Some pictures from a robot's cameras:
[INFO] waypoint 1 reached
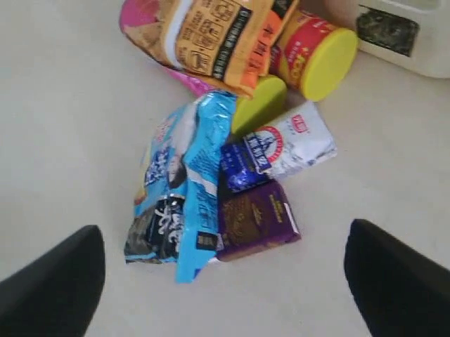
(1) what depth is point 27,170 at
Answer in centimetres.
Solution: 46.5 centimeters
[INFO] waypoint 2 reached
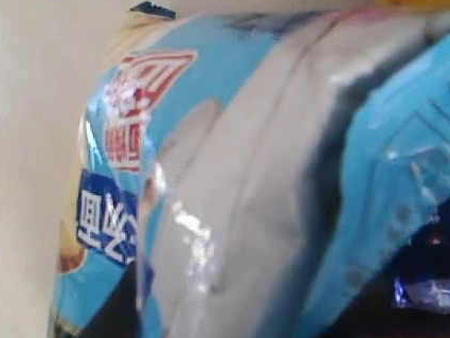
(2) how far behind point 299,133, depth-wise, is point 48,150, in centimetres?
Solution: 16.2 centimeters
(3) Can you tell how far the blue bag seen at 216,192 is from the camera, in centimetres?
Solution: 7.1 centimeters
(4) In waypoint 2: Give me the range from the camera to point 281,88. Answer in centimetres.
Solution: 7.2 centimeters
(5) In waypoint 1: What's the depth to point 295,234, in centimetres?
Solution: 29.4 centimeters
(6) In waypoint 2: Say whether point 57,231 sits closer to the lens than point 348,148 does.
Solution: No
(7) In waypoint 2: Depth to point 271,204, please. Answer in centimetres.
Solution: 6.8 centimeters
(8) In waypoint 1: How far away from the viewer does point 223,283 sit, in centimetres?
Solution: 32.5 centimeters
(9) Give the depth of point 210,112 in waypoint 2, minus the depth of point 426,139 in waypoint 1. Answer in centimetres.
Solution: -22.6 centimeters
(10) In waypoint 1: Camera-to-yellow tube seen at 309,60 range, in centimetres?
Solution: 29.9 centimeters
